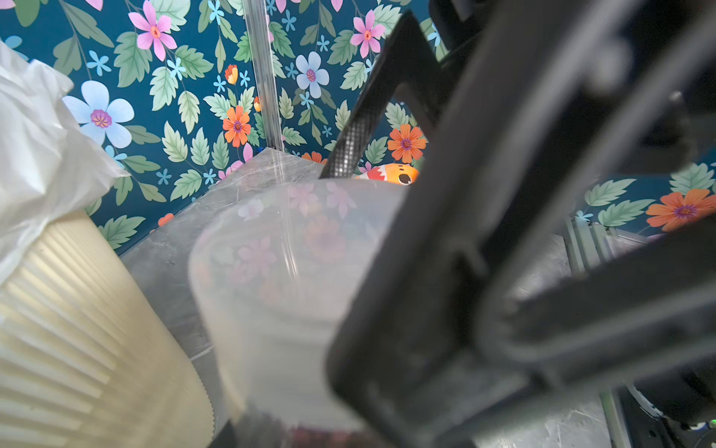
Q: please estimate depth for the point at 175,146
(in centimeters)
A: 47.6 centimeters
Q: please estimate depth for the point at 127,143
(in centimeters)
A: 40.6 centimeters
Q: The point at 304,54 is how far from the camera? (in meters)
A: 0.556 meters
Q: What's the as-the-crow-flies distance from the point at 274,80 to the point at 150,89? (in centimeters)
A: 28.0 centimeters
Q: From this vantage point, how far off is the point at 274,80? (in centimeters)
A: 61.6 centimeters
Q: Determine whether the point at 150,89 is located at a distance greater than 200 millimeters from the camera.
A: Yep
